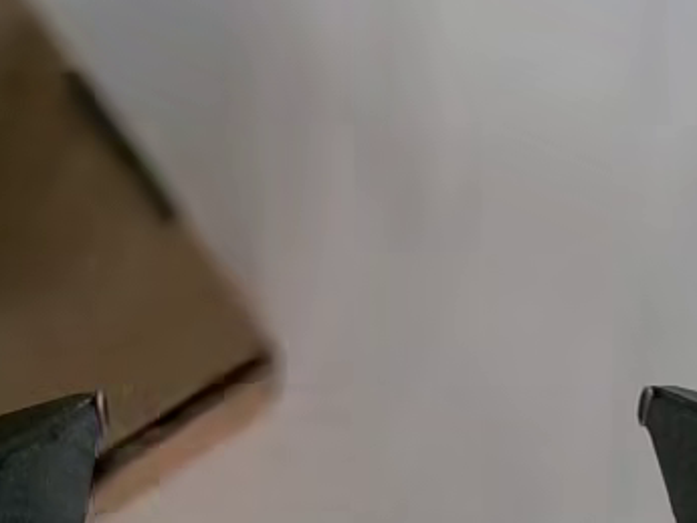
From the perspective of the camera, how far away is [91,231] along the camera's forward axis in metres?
0.13

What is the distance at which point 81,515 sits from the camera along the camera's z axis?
0.300 ft

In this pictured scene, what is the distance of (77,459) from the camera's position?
0.294ft

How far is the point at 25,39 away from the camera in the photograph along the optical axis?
147 millimetres

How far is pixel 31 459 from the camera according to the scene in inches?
2.95
